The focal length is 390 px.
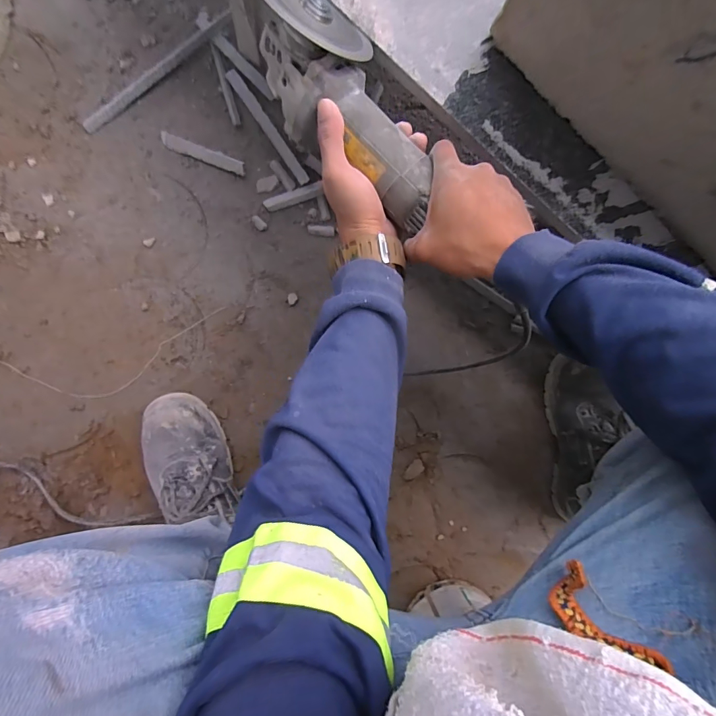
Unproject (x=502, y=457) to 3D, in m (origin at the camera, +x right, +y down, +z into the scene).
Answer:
(0.242, 0.167, 0.658)

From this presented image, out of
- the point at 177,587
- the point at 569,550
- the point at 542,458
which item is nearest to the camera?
the point at 177,587

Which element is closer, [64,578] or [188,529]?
[64,578]

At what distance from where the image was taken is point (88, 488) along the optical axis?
58.9 centimetres

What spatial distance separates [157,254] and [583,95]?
547 mm

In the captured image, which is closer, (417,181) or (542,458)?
(417,181)

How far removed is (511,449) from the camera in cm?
66.0

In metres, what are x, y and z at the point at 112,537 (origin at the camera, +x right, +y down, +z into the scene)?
(-0.185, 0.136, 0.297)

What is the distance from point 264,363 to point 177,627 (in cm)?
40.8

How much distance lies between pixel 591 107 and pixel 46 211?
0.677m

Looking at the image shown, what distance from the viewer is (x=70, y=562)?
7.84 inches

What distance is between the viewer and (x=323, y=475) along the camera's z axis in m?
0.269

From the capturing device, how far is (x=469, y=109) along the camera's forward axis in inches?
14.17

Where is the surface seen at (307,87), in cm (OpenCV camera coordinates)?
(-4.0, -21.7, 31.6)

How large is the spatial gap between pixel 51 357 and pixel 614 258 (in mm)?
680

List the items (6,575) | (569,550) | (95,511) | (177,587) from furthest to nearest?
(95,511)
(569,550)
(177,587)
(6,575)

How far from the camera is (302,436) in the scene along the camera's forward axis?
0.916ft

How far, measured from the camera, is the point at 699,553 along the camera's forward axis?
0.238 meters

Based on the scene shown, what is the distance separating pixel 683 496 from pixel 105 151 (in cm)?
75.8

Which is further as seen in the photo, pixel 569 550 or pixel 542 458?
pixel 542 458

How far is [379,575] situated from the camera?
25.8 cm

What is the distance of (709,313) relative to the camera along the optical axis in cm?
21.1

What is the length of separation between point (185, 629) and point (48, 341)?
1.716ft
